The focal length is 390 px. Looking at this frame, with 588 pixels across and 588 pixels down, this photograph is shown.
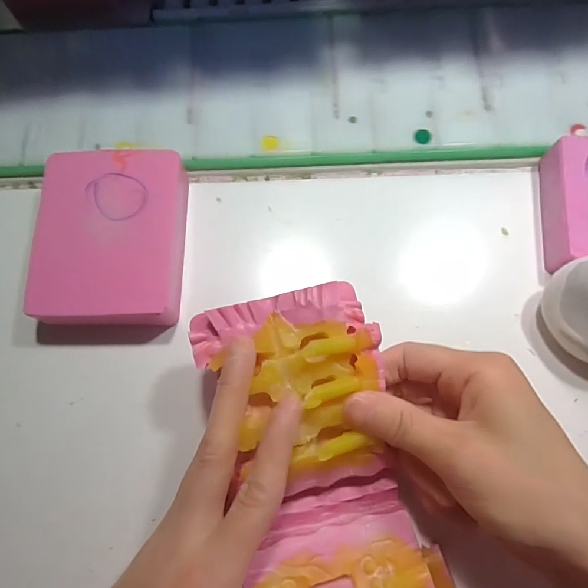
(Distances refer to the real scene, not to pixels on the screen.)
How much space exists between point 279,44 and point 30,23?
7.50 inches

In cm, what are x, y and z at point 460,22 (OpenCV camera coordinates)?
(11.3, -18.4, 29.2)

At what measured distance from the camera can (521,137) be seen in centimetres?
26.0

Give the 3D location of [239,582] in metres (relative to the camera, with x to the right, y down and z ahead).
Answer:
(-0.020, 0.108, 0.138)

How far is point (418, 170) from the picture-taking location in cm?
26.4

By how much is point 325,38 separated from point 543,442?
0.916 ft

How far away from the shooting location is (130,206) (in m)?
0.223

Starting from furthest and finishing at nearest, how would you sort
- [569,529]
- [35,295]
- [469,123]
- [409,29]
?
[409,29]
[469,123]
[35,295]
[569,529]

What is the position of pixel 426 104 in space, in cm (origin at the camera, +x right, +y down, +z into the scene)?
(8.4, -11.9, 26.8)

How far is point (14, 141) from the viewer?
26.1 centimetres

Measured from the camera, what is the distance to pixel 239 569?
0.139 meters

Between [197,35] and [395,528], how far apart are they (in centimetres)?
33.6

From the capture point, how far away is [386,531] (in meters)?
0.174

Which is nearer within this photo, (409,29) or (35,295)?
(35,295)

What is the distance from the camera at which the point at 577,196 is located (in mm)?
234

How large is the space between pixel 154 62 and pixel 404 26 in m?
0.178

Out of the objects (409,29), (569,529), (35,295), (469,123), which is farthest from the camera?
(409,29)

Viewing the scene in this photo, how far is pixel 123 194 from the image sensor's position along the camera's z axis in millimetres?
227

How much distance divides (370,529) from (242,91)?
0.892 ft

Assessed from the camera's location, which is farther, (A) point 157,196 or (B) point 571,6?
(B) point 571,6

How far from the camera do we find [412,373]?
186 millimetres

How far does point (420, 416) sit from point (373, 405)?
19 mm

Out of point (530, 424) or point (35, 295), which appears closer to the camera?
point (530, 424)
